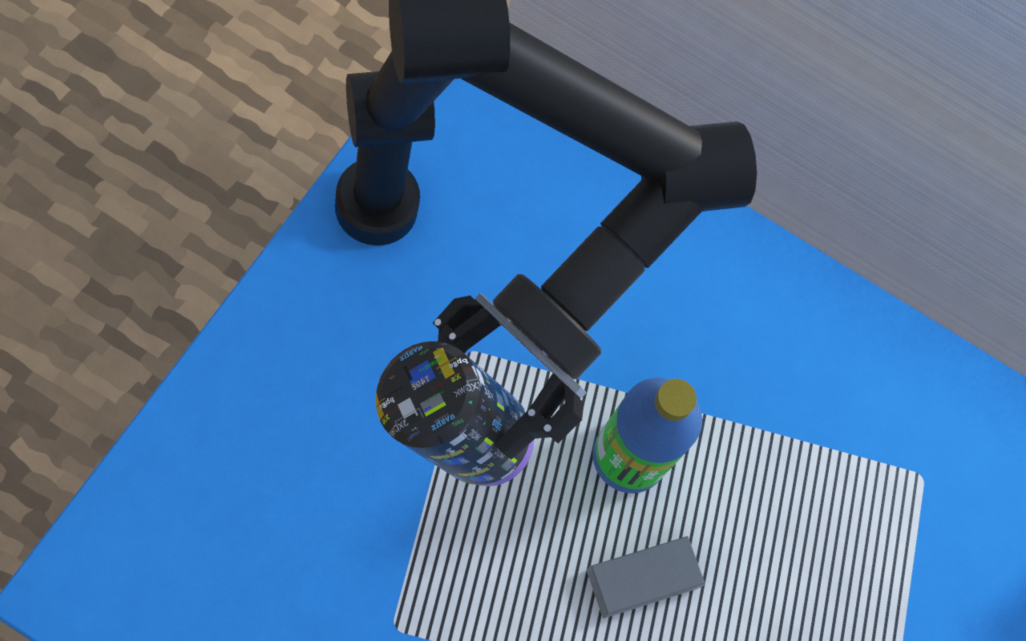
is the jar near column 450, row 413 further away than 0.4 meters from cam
Yes

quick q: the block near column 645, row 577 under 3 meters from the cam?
Yes

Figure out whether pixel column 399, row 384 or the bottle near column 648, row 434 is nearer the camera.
Pixel column 399, row 384

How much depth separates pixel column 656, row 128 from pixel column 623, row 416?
0.25 meters

